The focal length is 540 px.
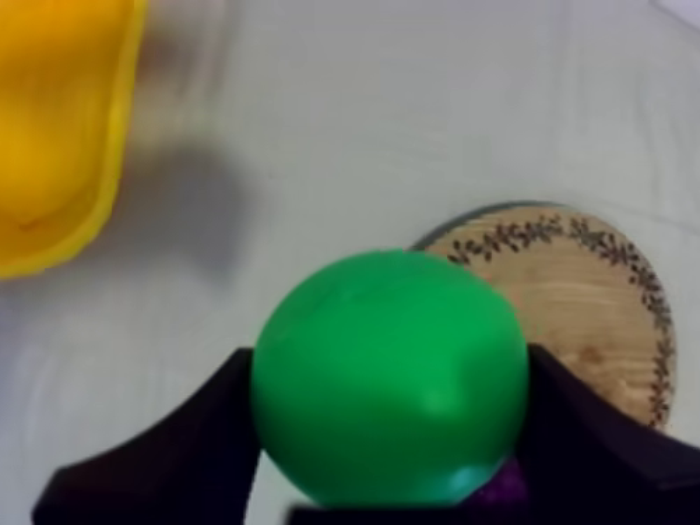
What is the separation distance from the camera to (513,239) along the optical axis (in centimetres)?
40.6

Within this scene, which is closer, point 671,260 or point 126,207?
point 126,207

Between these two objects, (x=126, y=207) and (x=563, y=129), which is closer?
(x=126, y=207)

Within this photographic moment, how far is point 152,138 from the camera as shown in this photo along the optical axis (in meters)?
0.366

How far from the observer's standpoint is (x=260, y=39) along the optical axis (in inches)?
14.80

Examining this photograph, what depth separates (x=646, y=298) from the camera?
438 millimetres

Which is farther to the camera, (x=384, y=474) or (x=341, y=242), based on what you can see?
(x=341, y=242)

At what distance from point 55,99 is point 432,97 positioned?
0.285 metres

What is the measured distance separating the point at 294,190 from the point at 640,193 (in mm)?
311

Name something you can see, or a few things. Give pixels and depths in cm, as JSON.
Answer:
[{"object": "pear", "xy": [379, 349], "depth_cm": 11.1}]

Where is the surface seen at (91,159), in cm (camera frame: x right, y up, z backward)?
(-18.4, 7.2, -34.7)

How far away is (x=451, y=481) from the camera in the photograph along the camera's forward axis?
11.1cm

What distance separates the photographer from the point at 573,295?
16.76 inches

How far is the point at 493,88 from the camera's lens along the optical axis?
41.1 centimetres

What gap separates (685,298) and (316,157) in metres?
0.374

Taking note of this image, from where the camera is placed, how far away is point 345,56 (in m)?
0.388

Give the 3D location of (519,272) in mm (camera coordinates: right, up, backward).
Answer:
(132, -8, -411)

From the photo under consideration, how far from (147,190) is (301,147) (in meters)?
0.116
